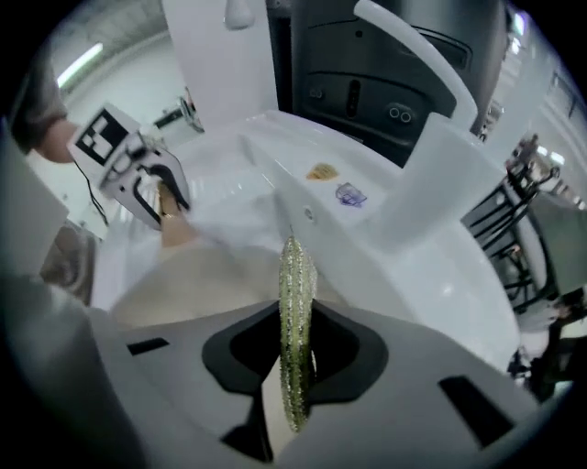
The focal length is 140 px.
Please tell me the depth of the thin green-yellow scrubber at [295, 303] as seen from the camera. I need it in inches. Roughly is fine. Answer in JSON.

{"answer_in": 3}

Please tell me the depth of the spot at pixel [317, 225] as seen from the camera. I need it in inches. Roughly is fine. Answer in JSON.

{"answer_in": 7}

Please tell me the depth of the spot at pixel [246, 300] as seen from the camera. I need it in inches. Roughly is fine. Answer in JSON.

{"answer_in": 8}

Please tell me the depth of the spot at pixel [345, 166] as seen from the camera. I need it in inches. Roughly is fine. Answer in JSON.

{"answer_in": 7}

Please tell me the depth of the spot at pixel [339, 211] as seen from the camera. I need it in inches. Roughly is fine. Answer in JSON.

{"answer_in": 6}

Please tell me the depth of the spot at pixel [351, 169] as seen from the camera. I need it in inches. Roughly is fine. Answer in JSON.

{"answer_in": 7}

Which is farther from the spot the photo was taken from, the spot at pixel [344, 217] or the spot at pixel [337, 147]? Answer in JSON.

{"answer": "spot at pixel [337, 147]"}

